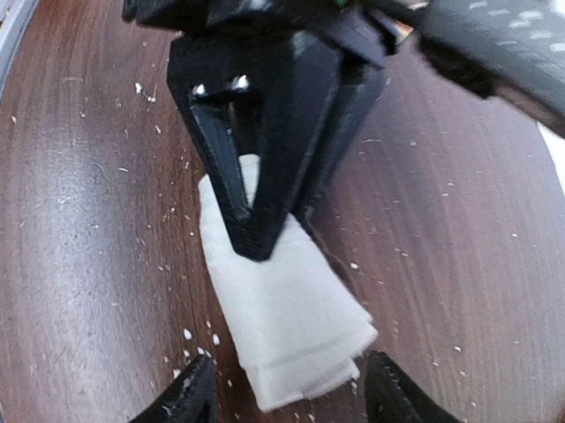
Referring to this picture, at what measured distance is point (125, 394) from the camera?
10.1cm

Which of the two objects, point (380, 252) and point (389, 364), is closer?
point (389, 364)

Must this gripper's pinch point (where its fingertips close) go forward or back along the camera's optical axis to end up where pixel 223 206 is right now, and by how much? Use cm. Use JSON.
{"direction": "forward", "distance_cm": 1.8}

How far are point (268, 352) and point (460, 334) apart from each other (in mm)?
160

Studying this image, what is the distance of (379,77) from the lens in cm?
10.1

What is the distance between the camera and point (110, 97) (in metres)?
0.140

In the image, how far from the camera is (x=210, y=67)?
9.0 centimetres

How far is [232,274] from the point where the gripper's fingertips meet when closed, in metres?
0.041

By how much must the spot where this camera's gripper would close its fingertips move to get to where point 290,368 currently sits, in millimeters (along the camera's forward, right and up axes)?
(5, 0, -2)

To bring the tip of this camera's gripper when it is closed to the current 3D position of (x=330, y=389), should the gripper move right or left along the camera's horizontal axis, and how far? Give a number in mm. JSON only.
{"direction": "right", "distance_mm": 21}

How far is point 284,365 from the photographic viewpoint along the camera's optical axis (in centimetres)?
9.7

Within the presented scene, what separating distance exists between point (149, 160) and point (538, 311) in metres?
0.380

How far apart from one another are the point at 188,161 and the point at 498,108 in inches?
15.99

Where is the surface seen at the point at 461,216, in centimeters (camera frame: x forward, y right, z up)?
(21.5, 14.1, -0.6)

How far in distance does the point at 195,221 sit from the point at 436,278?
0.159m

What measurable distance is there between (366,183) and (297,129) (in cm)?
11.3

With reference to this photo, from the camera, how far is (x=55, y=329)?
0.098 m

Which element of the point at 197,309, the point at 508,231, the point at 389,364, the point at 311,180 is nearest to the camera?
the point at 389,364

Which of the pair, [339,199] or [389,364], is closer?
[389,364]

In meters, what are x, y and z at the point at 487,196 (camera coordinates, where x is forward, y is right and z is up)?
(0.242, 0.192, 0.012)

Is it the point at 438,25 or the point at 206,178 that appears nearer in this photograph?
the point at 438,25

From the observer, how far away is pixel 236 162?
110mm

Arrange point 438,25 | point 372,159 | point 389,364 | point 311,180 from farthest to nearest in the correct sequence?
point 372,159 > point 311,180 > point 389,364 > point 438,25

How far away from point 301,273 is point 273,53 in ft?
0.246

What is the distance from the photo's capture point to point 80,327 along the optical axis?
10.3 centimetres

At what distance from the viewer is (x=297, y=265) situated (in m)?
0.109

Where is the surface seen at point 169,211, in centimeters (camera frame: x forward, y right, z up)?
(13.5, -5.6, -0.1)
